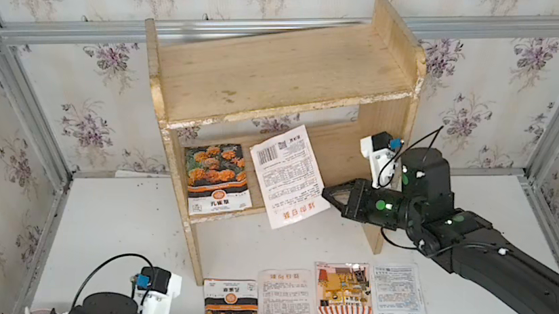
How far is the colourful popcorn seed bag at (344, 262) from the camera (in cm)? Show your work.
Edges: (315, 262), (373, 263)
Real size ~ 12.2 cm
Apparent size = sqrt((373 - 315)**2 + (263 - 262)**2) = 58 px
Focal length ~ 500 px
Depth = focal length * real size / apparent size = 500 * 12.2 / 58 = 105.2 cm
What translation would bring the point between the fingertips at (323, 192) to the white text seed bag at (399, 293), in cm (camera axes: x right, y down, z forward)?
16.8, 19.7, 15.8
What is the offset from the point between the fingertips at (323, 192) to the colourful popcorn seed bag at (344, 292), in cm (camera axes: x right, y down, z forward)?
5.6, 19.6, 15.9
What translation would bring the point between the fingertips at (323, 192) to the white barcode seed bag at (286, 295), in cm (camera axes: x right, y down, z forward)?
-6.2, 20.1, 15.7
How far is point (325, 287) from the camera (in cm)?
101.9
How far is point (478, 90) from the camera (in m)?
1.114
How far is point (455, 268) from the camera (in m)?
0.645
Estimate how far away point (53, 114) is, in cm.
112.8
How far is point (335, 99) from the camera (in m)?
0.737
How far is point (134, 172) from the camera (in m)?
1.261
